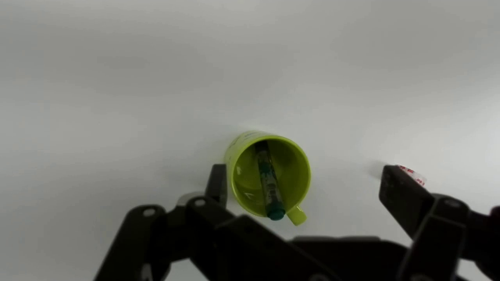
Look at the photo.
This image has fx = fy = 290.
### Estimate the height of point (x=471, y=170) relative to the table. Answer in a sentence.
Relative to the table, the height of point (x=471, y=170) is 0 mm.

